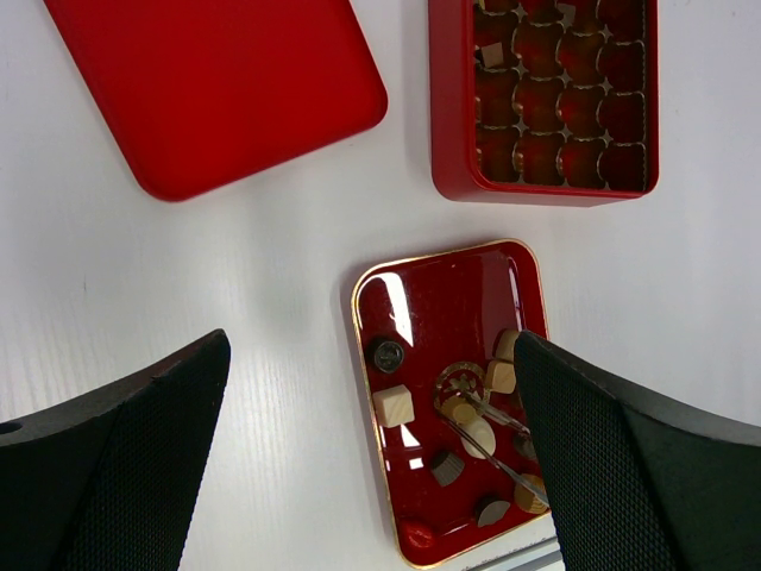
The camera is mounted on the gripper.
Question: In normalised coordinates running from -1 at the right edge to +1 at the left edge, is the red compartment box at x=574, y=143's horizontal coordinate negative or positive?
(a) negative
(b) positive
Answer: a

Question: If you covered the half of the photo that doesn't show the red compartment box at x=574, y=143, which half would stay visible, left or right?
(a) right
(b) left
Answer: a

